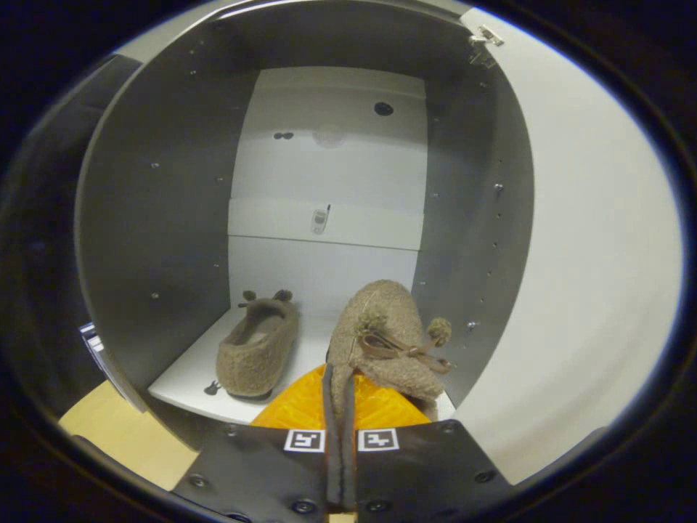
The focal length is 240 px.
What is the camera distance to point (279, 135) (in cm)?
36.5

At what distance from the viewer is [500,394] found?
4.90 inches

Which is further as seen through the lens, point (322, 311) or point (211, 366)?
point (322, 311)

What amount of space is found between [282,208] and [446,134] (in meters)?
0.305

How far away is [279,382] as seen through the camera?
0.730 ft

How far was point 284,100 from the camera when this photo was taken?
349 mm

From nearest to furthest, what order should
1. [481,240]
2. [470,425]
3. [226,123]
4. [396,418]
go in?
1. [396,418]
2. [470,425]
3. [481,240]
4. [226,123]

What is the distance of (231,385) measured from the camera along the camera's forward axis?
0.550ft

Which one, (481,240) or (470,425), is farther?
(481,240)

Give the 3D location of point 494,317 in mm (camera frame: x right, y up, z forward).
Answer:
(126, -54, 172)

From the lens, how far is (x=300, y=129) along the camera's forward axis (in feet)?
1.200

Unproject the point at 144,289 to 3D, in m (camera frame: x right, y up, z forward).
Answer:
(-0.212, -0.031, 0.179)

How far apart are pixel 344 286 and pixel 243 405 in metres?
0.285

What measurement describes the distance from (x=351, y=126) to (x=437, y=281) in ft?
1.113

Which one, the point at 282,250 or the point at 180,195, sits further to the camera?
the point at 282,250

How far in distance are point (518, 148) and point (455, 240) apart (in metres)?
0.155

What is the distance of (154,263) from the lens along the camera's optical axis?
0.195m

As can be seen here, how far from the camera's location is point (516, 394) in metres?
0.108

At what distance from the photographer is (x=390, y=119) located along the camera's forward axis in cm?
36.8

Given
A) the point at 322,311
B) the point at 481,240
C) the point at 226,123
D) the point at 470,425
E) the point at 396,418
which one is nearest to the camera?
the point at 396,418

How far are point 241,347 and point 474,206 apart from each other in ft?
0.926

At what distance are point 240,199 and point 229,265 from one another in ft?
0.464

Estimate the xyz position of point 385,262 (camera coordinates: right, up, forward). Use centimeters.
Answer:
(6.6, -0.2, 41.4)
